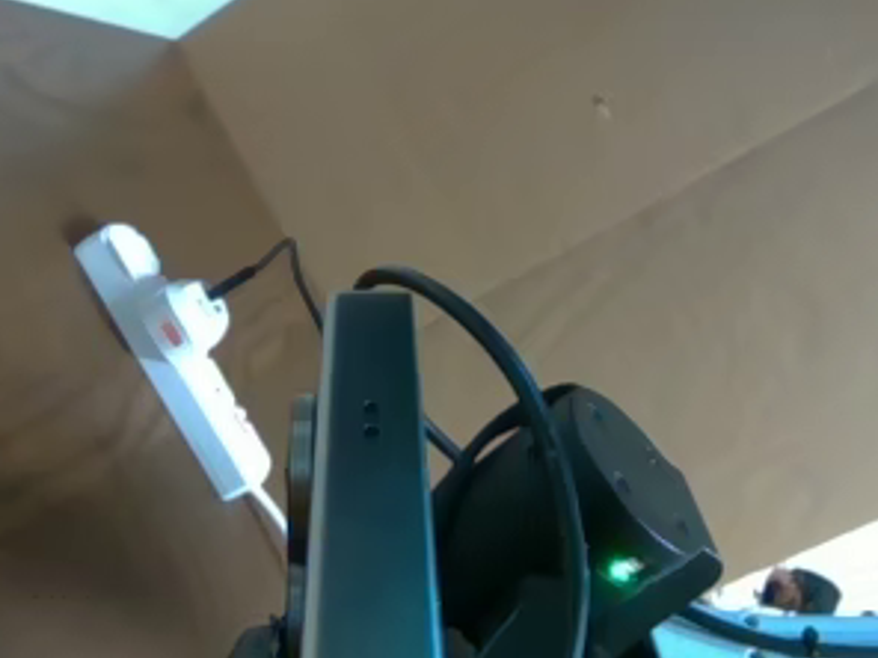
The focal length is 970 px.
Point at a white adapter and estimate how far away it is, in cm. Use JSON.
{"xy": [170, 321], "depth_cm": 66.1}
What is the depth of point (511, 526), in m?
0.258
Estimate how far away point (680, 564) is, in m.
0.264
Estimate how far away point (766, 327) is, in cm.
96.5
